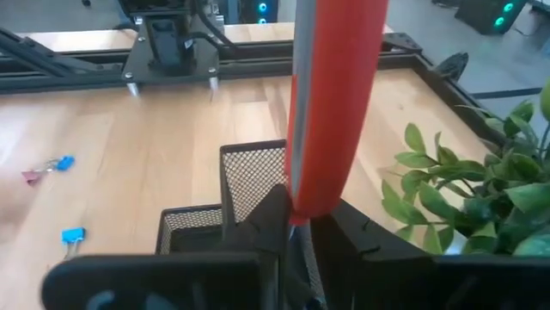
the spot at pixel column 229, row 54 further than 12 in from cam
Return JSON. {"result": true}
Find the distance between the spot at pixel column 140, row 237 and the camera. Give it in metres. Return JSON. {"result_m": 0.232}
